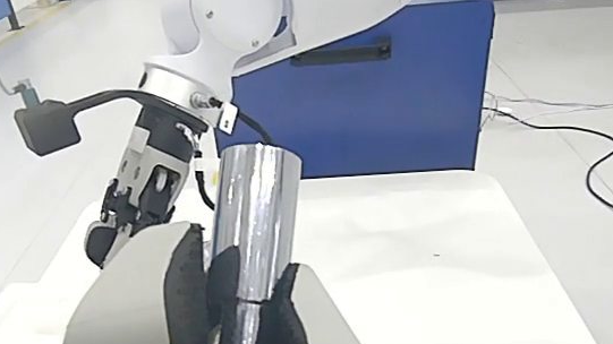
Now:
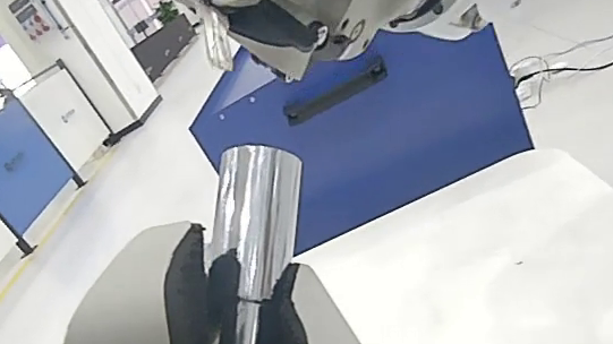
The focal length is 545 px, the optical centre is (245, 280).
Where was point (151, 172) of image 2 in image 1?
[95, 45]
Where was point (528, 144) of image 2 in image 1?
[471, 164]
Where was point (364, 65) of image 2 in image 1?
[371, 40]
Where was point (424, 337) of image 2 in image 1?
[348, 288]
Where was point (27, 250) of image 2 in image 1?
out of view
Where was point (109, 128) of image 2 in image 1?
out of view
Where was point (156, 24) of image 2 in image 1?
out of view
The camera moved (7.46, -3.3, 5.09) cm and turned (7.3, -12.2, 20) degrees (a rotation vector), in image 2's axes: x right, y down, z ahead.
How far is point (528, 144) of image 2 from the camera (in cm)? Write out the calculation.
Match in image 1: (471, 164)
Lens distortion: small
Corrected for the turn = (471, 164) rotated by (-7.3, 12.2, -20) degrees = (562, 129)
Parallax in x = 562 - 528 = 34 px
Pixels from centre = 562 - 245 = 317 px
Depth = (focal length · move right - pixels from centre · move ahead) / parallax = (545 · 7.46 - 317 · 5.09) / 34 = (4065.7 - 1613.53) / 34 = 2452.17 / 34 = 72.1 cm
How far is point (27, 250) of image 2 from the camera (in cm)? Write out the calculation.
Match in image 1: out of view, so can't triangulate
Estimated depth ≈ 471.9 cm
